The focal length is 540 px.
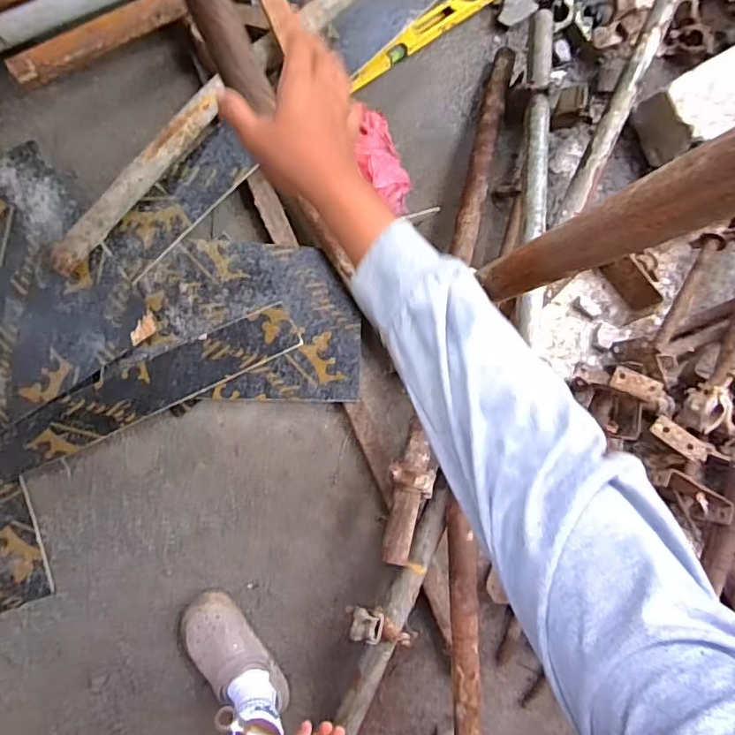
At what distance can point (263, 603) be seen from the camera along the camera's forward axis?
1.044 m

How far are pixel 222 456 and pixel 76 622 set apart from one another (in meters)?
0.389

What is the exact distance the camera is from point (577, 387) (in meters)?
1.105

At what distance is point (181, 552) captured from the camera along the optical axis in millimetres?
1031

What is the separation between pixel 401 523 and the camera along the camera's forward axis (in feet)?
3.046

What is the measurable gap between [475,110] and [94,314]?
89.2cm

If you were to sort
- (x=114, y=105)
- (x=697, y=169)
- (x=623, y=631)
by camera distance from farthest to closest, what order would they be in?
(x=114, y=105) > (x=697, y=169) > (x=623, y=631)

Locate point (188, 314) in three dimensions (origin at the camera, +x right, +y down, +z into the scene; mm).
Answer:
(-342, -102, 1028)

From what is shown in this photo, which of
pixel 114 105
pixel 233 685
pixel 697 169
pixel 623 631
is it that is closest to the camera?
pixel 623 631

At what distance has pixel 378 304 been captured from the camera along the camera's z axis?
0.372m

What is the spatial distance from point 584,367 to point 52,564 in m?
1.132

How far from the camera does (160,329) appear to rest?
3.321 feet

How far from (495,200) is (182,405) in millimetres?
783

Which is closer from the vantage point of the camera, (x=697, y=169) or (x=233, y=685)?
(x=697, y=169)

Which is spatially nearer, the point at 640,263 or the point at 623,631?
the point at 623,631

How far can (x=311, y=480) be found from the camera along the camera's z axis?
42.73 inches

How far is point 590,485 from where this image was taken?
11.21 inches

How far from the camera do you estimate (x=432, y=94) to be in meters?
1.168

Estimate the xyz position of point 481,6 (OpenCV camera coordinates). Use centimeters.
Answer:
(24.6, -78.2, 116.7)

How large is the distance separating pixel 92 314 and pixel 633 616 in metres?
0.997

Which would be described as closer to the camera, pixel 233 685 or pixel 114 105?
pixel 233 685

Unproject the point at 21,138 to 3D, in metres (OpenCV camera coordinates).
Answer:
(-0.661, -0.438, 1.028)

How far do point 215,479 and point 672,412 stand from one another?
3.152ft
